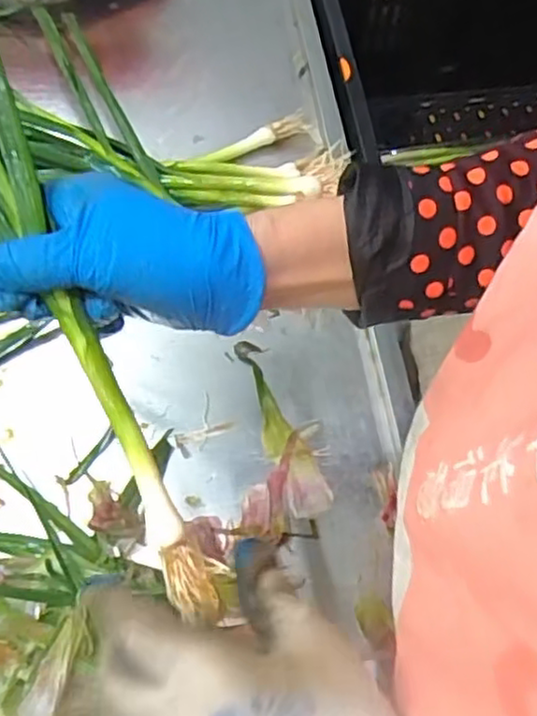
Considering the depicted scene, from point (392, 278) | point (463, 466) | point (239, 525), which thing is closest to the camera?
point (463, 466)

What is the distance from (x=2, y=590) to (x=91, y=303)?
0.828 feet

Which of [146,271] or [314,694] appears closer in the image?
[314,694]

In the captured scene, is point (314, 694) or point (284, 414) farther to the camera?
point (284, 414)

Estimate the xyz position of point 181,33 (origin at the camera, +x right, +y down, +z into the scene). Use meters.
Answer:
(-0.092, -0.352, 0.760)

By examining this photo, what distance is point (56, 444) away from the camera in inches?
21.13

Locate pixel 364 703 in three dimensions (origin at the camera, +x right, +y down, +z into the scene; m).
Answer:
(0.040, 0.141, 0.274)

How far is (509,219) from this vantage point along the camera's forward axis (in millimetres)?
347

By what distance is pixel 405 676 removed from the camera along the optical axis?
0.972ft

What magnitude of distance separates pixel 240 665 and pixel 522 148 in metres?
0.286

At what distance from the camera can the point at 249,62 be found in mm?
756

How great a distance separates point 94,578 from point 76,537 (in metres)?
0.044

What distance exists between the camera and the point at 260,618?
310 millimetres

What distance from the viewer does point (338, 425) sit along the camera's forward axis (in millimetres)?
541

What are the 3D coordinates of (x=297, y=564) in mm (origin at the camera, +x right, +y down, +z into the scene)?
(22, 149, 488)

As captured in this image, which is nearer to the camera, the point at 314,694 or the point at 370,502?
the point at 314,694

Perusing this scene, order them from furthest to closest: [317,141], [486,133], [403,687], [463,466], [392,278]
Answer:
[486,133] > [317,141] > [392,278] > [403,687] > [463,466]

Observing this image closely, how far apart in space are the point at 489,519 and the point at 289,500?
302 millimetres

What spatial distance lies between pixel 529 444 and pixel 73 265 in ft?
0.679

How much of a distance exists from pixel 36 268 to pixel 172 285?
5.9 centimetres

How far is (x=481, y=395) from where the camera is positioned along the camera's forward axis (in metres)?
0.282

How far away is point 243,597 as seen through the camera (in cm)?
31.9

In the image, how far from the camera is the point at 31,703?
1.409 feet
